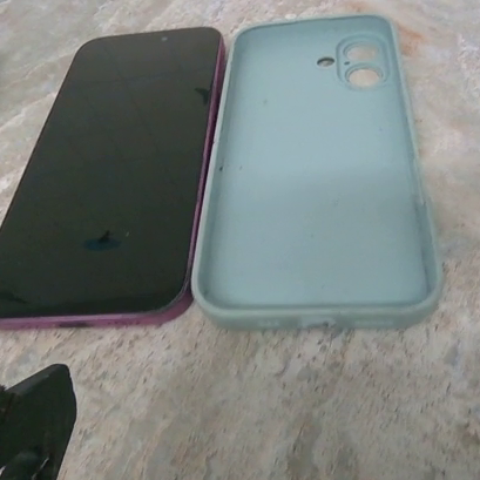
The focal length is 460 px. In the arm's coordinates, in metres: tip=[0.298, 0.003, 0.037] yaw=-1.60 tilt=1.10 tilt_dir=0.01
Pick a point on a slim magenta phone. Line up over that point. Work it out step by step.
Slim magenta phone: pixel (92, 250)
Going straight down, the gripper lands at: (307, 426)
Gap right in the image ≈ -0.069 m
Gap up in the image ≈ 0.052 m
Image right, in the arm's axes = (cos(yaw), sin(yaw)) = (cos(-1.60), sin(-1.60)) = (-0.029, -1.000)
Image up, in the arm's axes = (-sin(yaw), cos(yaw)) = (1.000, -0.029)
Move = gap right × image right + gap up × image up = -0.069 × (-0.029, -1.000) + 0.052 × (1.000, -0.029) = (0.054, 0.067) m
Goal = tip + move = (0.298, 0.003) + (0.054, 0.067) = (0.352, 0.070) m
Length of the move = √(0.054² + 0.067²) = 0.086 m
Already lined up (within 0.02 m)? 0.086 ≥ 0.02, so no
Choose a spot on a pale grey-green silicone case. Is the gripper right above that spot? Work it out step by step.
Pale grey-green silicone case: pixel (316, 237)
Going straight down, the gripper lands at: (307, 426)
Gap right in the image ≈ 0.004 m
Gap up in the image ≈ 0.059 m
Image right, in the arm's axes = (cos(yaw), sin(yaw)) = (cos(-1.60), sin(-1.60)) = (-0.029, -1.000)
Image up, in the arm's axes = (-sin(yaw), cos(yaw)) = (1.000, -0.029)
Move = gap right × image right + gap up × image up = 0.004 × (-0.029, -1.000) + 0.059 × (1.000, -0.029) = (0.059, -0.006) m
Goal = tip + move = (0.298, 0.003) + (0.059, -0.006) = (0.357, -0.003) m
Length of the move = √(0.059² + (-0.006)²) = 0.059 m
Lined up (within 0.02 m)? 0.059 ≥ 0.02, so no
